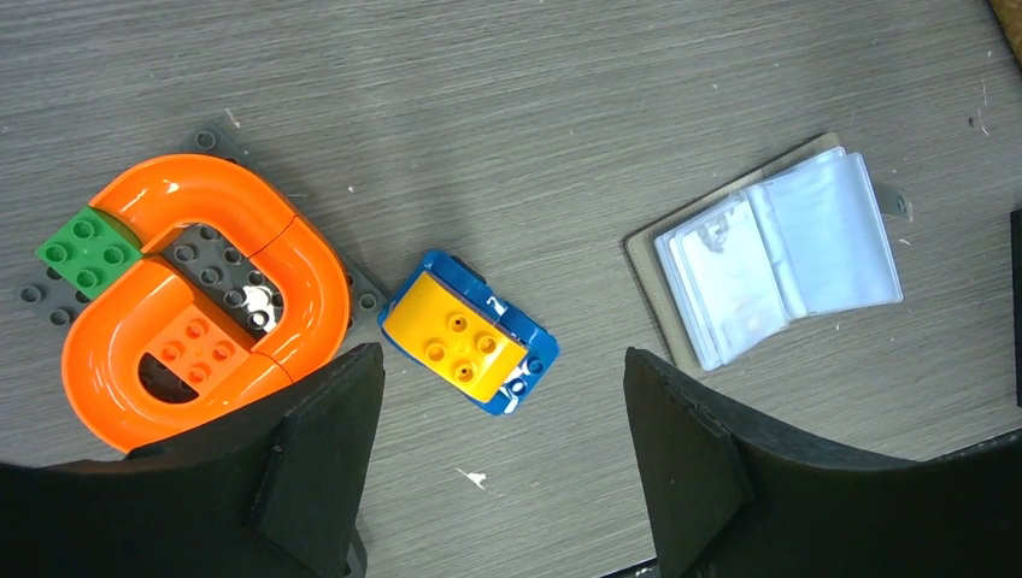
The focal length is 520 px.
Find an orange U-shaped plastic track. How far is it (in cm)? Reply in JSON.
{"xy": [154, 318], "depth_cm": 24.7}
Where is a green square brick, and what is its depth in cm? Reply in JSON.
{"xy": [90, 249], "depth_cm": 23.7}
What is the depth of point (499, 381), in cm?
24.5
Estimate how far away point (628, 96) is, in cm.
30.8
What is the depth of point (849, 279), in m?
0.319
